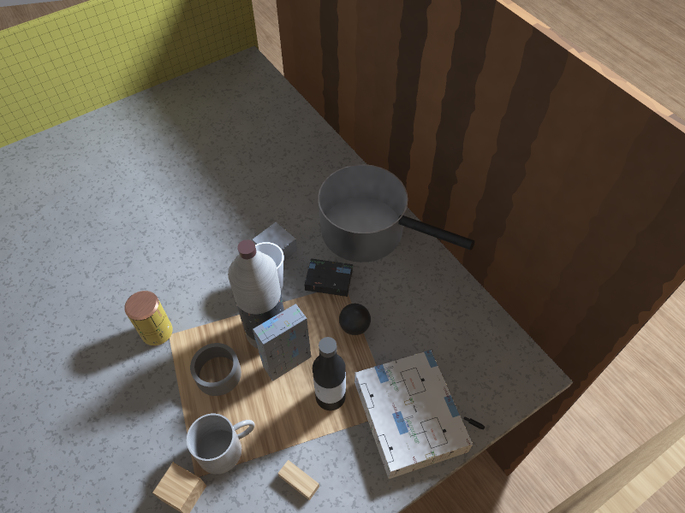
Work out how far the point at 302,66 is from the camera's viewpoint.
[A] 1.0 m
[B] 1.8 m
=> [B] 1.8 m
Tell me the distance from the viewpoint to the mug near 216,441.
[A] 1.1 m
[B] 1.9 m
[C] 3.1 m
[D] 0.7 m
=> [A] 1.1 m
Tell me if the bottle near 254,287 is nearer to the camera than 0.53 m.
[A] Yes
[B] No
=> [B] No
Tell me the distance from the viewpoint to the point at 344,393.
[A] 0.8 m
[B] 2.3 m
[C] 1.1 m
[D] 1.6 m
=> [C] 1.1 m
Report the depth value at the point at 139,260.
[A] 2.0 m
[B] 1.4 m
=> [B] 1.4 m
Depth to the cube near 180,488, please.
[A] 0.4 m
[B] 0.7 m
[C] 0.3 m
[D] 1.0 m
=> [D] 1.0 m
